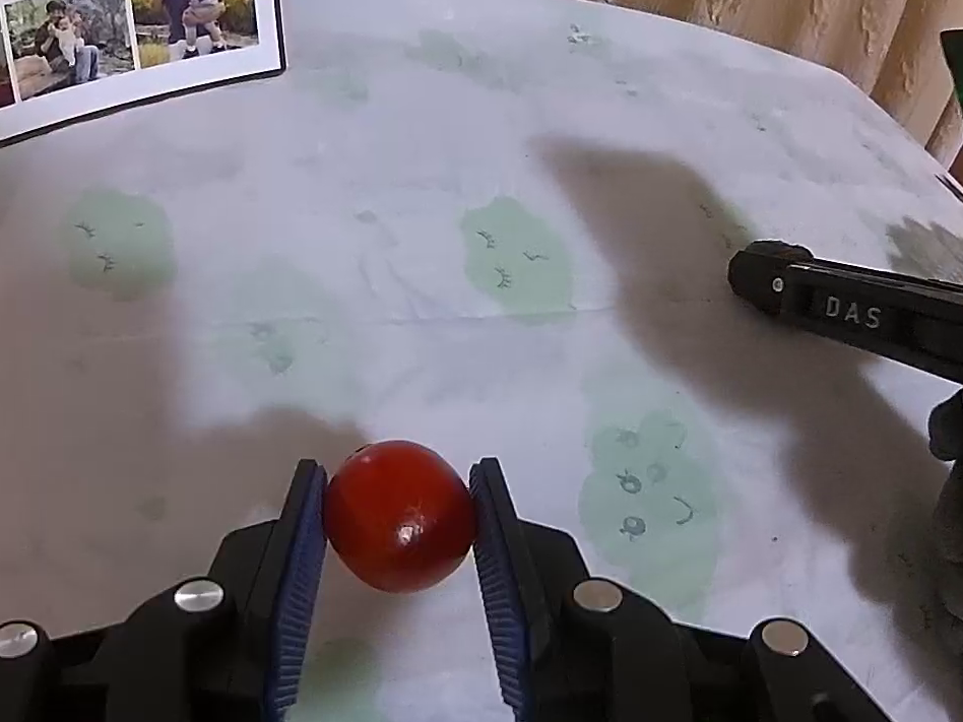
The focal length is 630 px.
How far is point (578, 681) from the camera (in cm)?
6.4
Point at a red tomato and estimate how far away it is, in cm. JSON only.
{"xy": [401, 525], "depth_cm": 10.5}
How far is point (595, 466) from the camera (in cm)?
17.9
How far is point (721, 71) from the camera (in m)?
0.428
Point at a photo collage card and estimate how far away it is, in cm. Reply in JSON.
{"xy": [0, 7], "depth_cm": 23.3}
